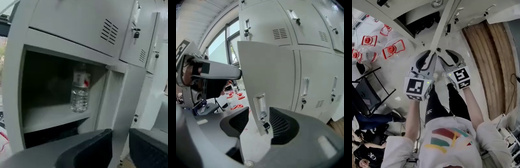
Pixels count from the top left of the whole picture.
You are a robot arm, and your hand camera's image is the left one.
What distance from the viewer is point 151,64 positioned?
0.536 m

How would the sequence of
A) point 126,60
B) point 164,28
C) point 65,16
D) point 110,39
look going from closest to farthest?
point 65,16 → point 110,39 → point 126,60 → point 164,28

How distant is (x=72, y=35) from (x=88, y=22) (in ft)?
0.182

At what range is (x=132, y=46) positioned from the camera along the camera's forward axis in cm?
36.4

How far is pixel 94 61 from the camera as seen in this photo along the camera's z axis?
11.11 inches

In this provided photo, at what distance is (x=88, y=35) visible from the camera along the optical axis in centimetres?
23.9

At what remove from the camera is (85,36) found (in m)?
0.237

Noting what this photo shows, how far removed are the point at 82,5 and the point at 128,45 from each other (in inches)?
9.17

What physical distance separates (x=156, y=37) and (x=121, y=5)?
0.410m

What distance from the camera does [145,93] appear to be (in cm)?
65.6

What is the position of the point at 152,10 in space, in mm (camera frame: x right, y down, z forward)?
(353, -434, 388)

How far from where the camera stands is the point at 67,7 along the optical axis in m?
0.188

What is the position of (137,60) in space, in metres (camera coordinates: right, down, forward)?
(0.256, -0.118, 0.428)

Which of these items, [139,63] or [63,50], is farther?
[139,63]

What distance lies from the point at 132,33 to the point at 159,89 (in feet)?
2.532

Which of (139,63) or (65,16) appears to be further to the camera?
(139,63)

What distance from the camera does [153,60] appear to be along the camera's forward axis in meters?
0.545
